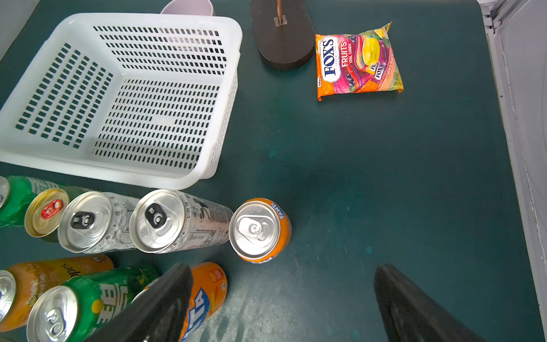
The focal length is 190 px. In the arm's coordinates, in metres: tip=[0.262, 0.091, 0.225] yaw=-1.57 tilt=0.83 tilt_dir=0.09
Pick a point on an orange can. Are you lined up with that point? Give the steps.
Orange can: pixel (258, 230)
Going straight down, the gripper lands at: (292, 256)
Error right in the picture: about -0.033 m
Error up in the picture: about 0.028 m
Picture right, in the arm's axes = (cos(yaw), sin(yaw)) = (cos(-1.57), sin(-1.57)) = (0.001, -1.000)
Picture up, in the arm's axes = (-sin(yaw), cos(yaw)) = (1.000, 0.001)
Move = error right * picture right + error up * picture up = -0.033 * (0.001, -1.000) + 0.028 * (1.000, 0.001) = (0.028, 0.033) m
Goal = tip + move = (0.262, 0.091) + (0.028, 0.033) = (0.290, 0.124) m
Length of the move = sqrt(0.028^2 + 0.033^2) = 0.043 m
Lined up (within 0.02 m)? 0.043 >= 0.02, so no
